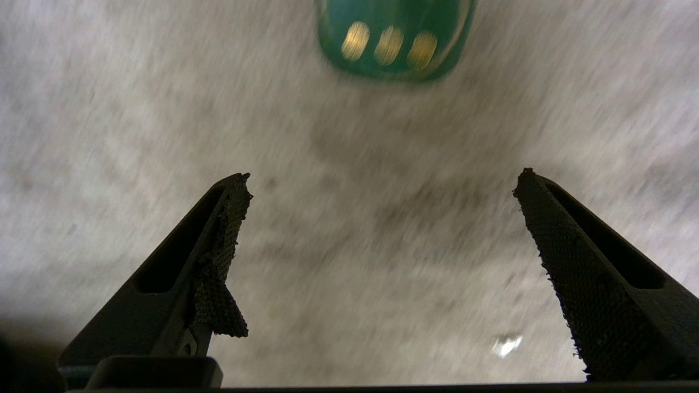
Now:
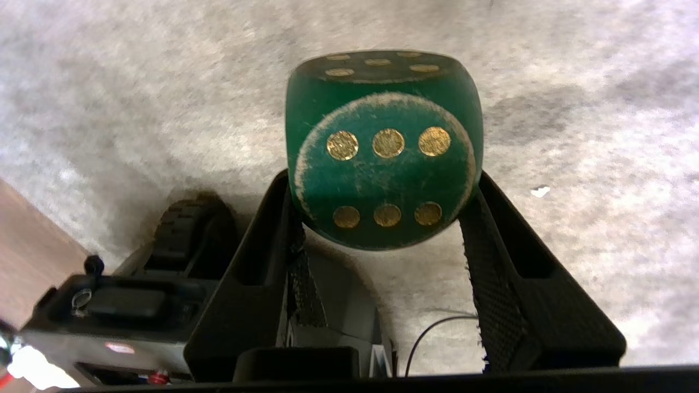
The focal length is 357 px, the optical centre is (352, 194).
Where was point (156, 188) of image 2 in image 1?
out of view
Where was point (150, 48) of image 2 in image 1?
out of view
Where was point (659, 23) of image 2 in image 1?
out of view
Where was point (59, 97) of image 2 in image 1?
out of view
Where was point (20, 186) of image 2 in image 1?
out of view
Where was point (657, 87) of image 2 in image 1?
out of view
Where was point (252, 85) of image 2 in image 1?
out of view
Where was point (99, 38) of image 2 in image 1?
out of view
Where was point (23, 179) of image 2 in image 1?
out of view
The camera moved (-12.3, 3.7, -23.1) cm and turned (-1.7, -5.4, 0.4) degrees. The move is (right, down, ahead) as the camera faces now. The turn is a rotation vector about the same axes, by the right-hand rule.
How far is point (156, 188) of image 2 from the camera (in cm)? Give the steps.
In image 1: out of view, so can't triangulate
Depth by eye ≈ 53.8 cm
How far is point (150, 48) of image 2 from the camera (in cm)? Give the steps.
In image 1: out of view, so can't triangulate
Depth by eye ≈ 40.0 cm
